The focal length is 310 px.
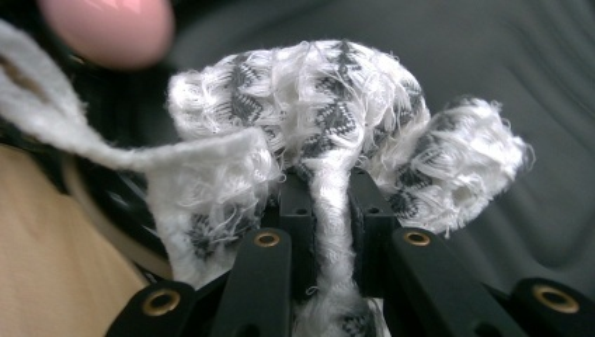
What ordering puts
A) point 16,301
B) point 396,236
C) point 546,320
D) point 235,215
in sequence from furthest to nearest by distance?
1. point 16,301
2. point 235,215
3. point 396,236
4. point 546,320

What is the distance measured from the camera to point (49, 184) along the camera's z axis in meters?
0.172

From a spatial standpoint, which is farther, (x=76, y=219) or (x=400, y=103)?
(x=76, y=219)

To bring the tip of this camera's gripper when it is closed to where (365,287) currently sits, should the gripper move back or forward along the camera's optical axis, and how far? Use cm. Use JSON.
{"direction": "back", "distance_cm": 3.4}

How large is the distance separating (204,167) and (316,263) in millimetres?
43

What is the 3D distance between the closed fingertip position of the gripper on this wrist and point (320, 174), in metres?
0.024

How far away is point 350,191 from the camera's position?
88mm

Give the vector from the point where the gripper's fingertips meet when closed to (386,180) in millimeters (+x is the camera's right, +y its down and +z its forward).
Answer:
(25, -2, 3)

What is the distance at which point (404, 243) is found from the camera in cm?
6.8

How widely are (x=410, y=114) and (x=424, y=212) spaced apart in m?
0.037

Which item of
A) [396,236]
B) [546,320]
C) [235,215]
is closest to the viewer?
[546,320]

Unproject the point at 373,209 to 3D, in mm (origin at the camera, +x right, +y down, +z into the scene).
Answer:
(20, 11, 80)

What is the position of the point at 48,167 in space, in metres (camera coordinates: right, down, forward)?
(-0.142, 0.000, 0.173)

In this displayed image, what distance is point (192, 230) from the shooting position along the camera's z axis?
93 mm

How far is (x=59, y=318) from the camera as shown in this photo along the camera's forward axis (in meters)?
0.148

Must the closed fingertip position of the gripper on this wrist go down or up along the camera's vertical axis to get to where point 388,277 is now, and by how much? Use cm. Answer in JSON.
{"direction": "down", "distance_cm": 2.0}

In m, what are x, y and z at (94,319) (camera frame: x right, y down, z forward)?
(-0.103, 0.077, 0.154)

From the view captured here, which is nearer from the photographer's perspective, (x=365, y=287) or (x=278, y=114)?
(x=365, y=287)

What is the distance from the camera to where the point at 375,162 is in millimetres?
116

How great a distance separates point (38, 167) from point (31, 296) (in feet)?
0.232

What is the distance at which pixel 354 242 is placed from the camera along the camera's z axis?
0.268ft

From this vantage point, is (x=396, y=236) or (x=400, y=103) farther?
(x=400, y=103)

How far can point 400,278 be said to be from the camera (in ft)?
0.209

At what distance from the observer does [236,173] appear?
0.093 m

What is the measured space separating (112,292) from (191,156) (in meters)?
0.121

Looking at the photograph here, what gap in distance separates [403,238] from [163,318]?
51 millimetres

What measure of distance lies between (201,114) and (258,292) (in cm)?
6.6
